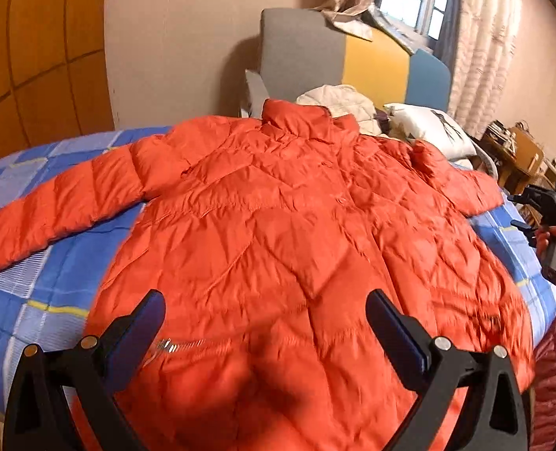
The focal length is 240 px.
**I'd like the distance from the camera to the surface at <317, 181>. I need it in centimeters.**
Approximately 31.9 centimeters.

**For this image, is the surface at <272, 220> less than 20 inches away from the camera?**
Yes.

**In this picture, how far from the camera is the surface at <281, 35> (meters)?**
Approximately 0.809 meters.

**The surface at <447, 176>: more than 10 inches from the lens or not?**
Yes.

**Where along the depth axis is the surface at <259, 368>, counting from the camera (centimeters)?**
Approximately 15.3 centimeters.

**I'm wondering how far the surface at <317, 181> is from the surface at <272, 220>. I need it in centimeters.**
Approximately 10.9 centimeters.

